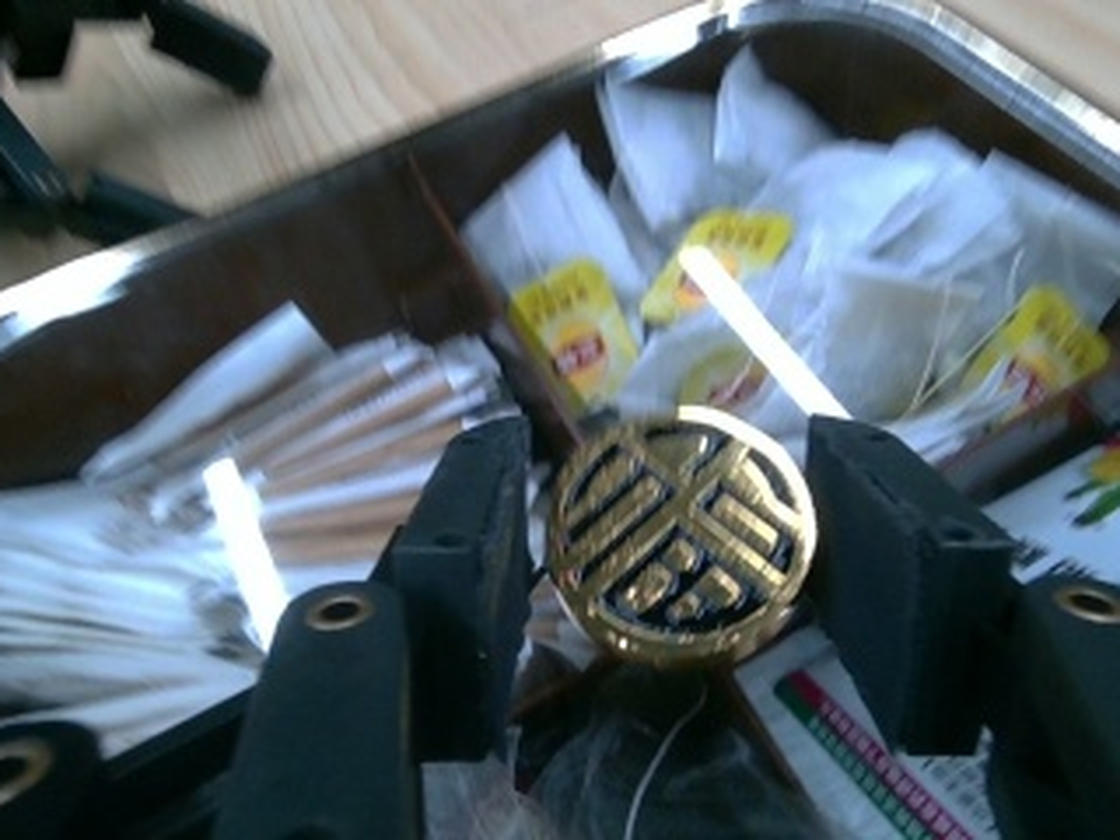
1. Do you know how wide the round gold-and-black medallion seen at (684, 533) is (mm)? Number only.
31
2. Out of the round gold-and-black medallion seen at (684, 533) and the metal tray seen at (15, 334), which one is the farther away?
metal tray
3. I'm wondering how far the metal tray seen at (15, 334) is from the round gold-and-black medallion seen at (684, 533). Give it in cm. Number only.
15.4
